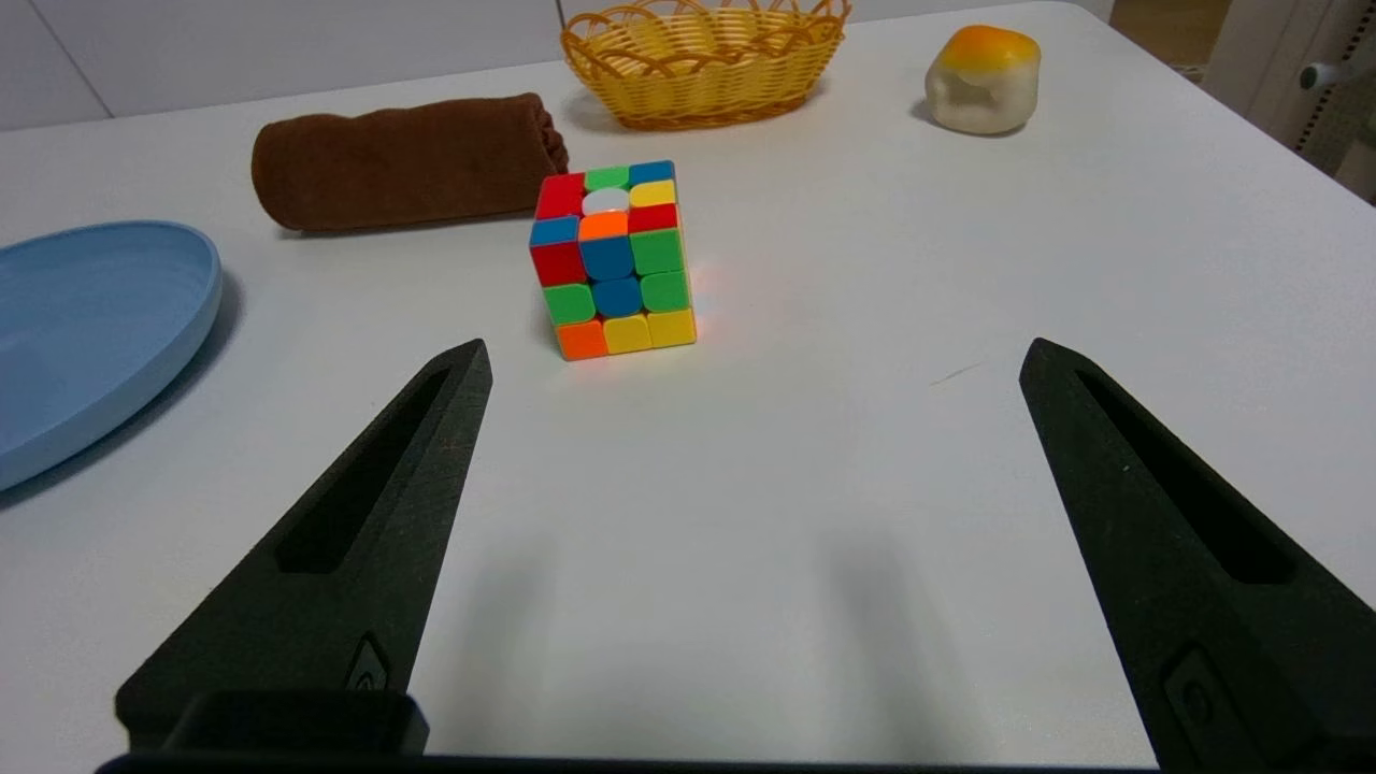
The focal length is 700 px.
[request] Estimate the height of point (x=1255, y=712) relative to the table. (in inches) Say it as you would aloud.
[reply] five inches
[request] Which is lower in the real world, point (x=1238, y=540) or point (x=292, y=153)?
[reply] point (x=292, y=153)
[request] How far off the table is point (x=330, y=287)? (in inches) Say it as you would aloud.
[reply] zero inches
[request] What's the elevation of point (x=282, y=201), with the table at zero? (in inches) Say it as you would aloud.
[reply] one inch
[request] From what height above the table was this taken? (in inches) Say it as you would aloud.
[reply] seven inches
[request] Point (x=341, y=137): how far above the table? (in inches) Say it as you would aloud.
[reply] two inches
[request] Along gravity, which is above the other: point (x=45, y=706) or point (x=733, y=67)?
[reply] point (x=733, y=67)
